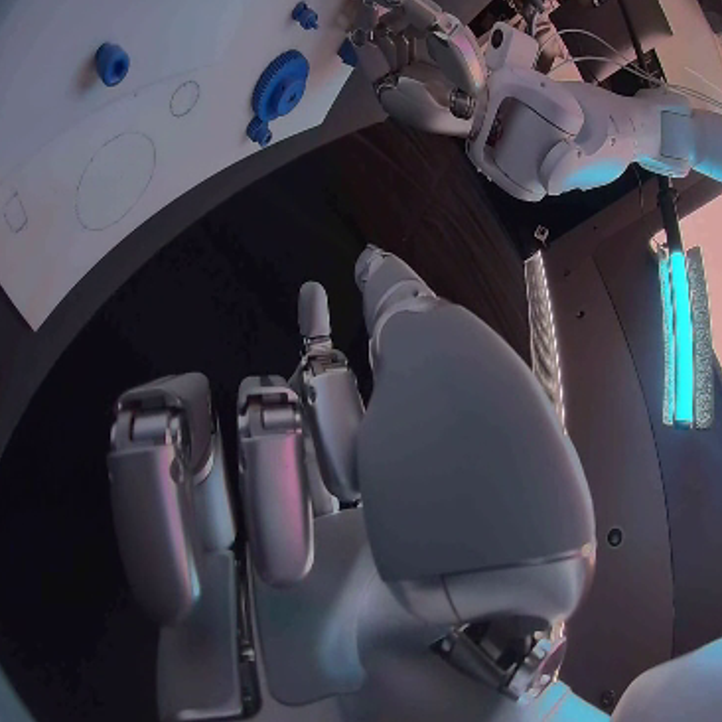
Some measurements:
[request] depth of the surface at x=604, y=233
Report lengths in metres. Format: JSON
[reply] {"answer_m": 1.63}
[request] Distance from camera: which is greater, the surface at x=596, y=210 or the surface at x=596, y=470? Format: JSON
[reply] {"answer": "surface at x=596, y=210"}
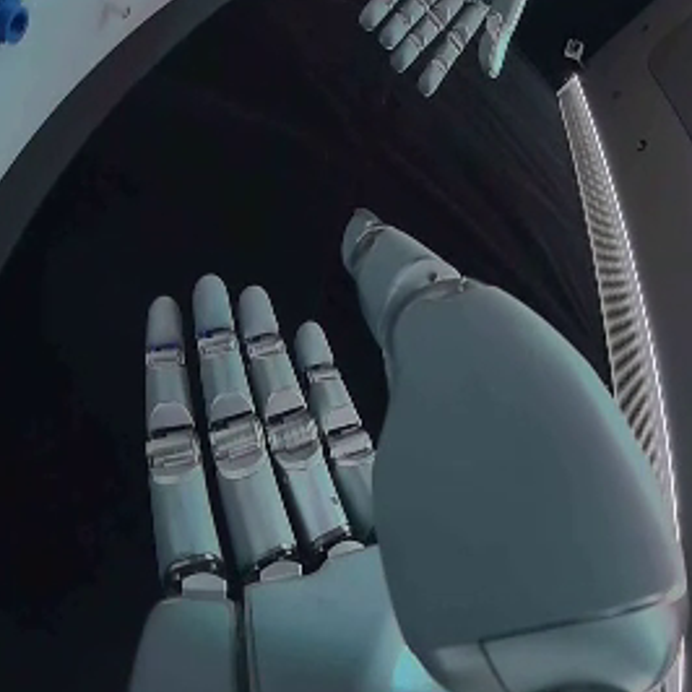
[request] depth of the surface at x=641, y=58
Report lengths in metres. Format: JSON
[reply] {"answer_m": 1.38}
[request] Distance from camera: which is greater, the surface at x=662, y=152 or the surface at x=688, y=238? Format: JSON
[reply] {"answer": "surface at x=662, y=152"}
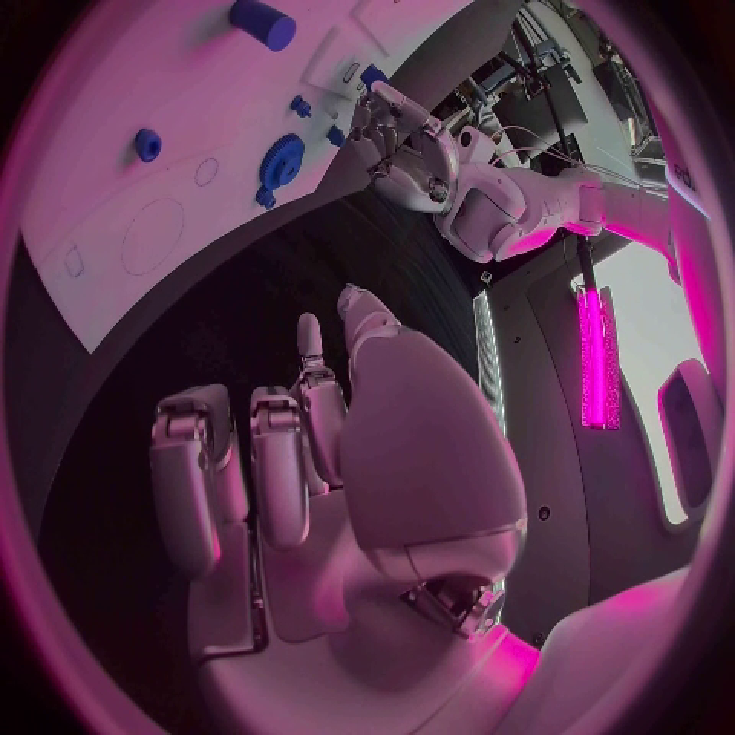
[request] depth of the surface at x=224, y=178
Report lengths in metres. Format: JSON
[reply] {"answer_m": 0.14}
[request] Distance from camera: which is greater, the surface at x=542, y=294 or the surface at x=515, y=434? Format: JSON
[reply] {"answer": "surface at x=542, y=294"}
